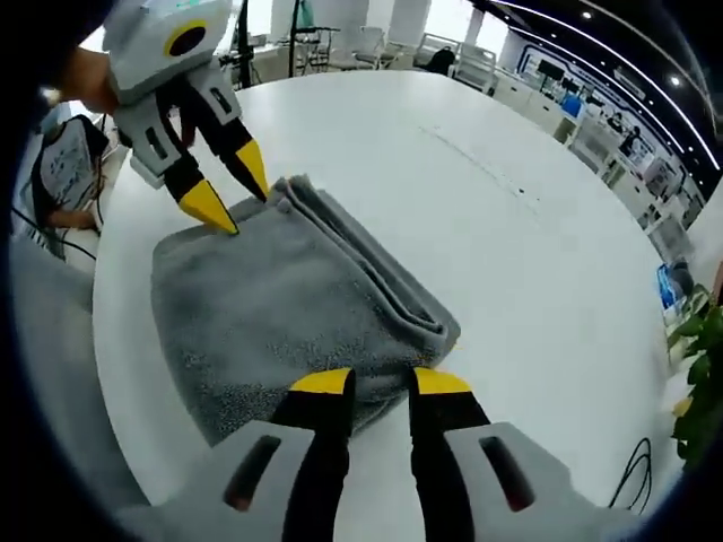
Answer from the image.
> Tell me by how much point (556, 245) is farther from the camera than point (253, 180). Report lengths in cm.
9.2 centimetres
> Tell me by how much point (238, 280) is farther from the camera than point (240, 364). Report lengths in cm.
3.0 centimetres
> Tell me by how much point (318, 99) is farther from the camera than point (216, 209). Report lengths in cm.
27.3 centimetres
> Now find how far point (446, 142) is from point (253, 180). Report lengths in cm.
31.7 centimetres
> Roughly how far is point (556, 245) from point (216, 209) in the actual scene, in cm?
37.1 centimetres
